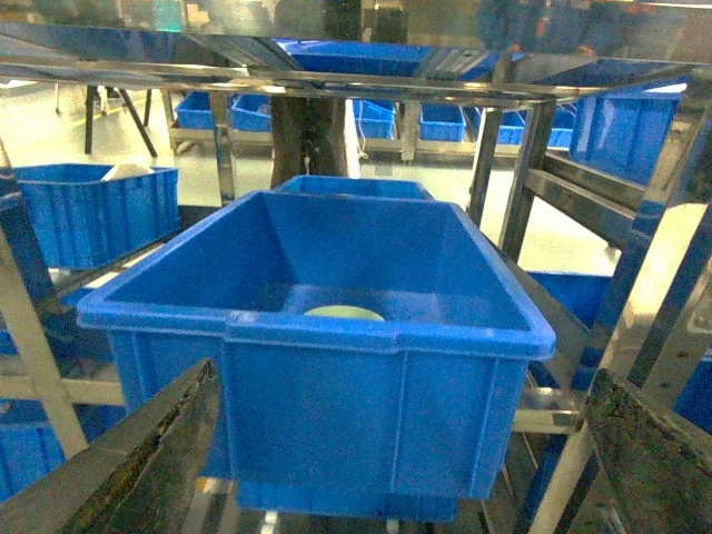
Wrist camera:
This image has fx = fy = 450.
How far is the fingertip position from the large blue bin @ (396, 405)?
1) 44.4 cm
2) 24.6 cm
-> 2)
